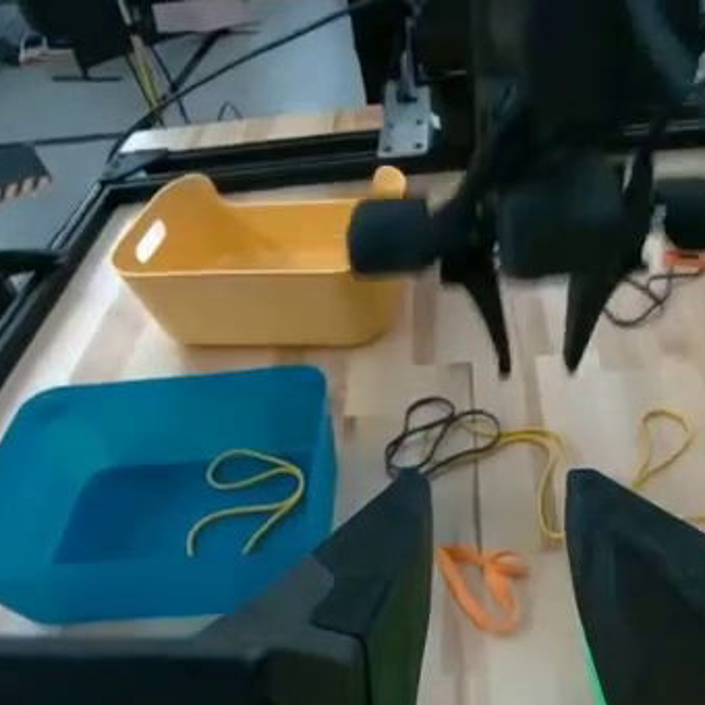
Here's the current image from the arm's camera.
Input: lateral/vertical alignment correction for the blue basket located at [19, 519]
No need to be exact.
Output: 10 inches left / 6 inches down
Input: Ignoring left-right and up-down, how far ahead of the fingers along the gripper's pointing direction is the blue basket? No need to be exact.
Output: 9 inches
